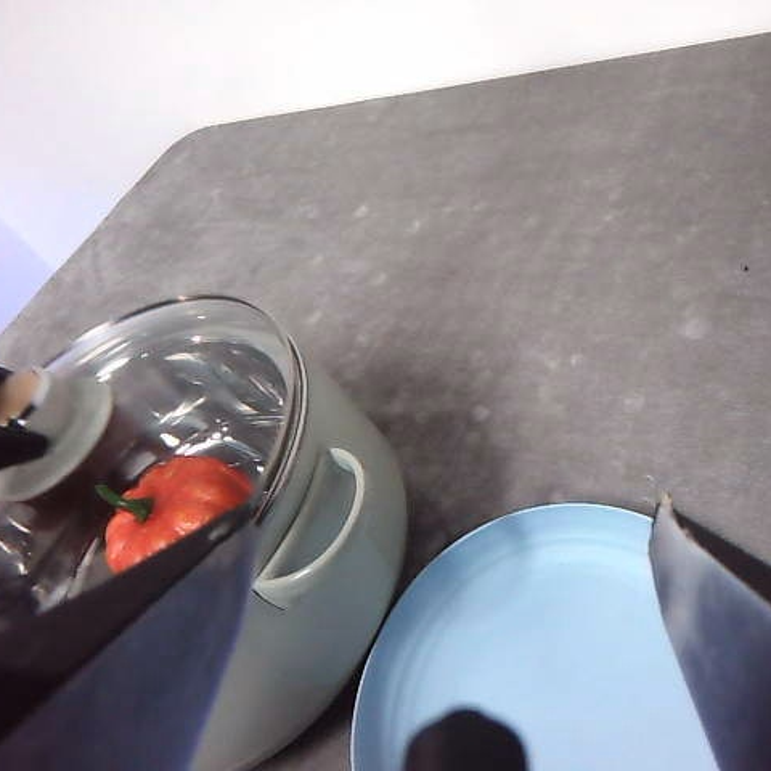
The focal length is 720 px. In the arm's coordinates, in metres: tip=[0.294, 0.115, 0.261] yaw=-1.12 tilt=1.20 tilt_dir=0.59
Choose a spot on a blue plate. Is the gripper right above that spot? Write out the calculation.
Blue plate: pixel (571, 627)
Where the gripper would land: below the image
Error right in the image ≈ -0.020 m
Error up in the image ≈ 0.099 m
Image right, in the arm's axes = (cos(yaw), sin(yaw)) = (cos(-1.12), sin(-1.12)) = (0.436, -0.900)
Image up, in the arm's axes = (-sin(yaw), cos(yaw)) = (0.900, 0.436)
Move = error right × image right + error up × image up = -0.020 × (0.436, -0.900) + 0.099 × (0.900, 0.436) = (0.080, 0.061) m
Target = tip + move = (0.294, 0.115) + (0.080, 0.061) = (0.374, 0.176) m
Distance to move = √(0.080² + 0.061²) = 0.101 m
Lined up (within 0.02 m)? 0.101 ≥ 0.02, so no
